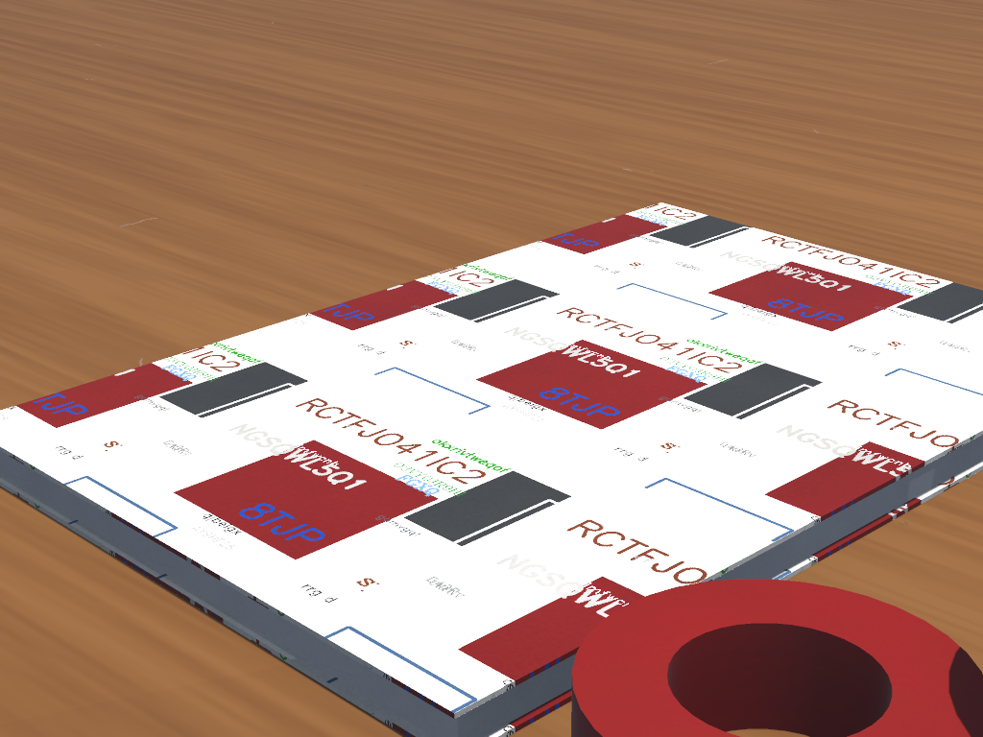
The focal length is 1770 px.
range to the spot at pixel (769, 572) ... 32 centimeters.
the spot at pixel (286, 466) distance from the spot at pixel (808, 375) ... 12 centimeters.
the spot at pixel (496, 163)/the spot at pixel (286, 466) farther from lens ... The spot at pixel (496, 163).
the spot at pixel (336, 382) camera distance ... 38 centimeters.
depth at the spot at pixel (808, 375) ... 38 centimeters.
